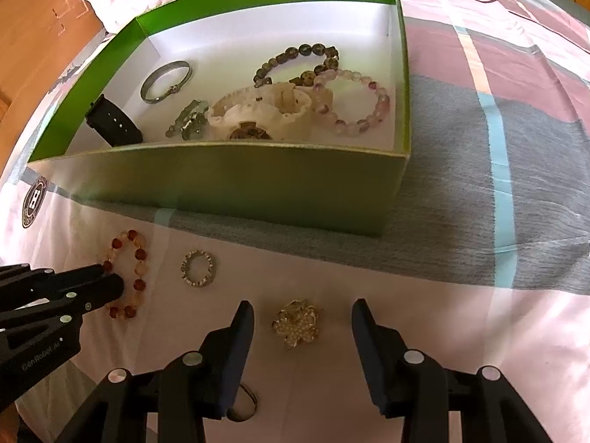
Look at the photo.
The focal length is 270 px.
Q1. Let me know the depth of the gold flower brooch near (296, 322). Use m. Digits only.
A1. 0.132

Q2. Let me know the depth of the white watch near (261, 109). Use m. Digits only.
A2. 0.129

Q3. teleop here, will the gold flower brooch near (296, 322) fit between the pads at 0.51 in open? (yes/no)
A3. no

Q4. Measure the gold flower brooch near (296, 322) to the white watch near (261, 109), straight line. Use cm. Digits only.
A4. 11.2

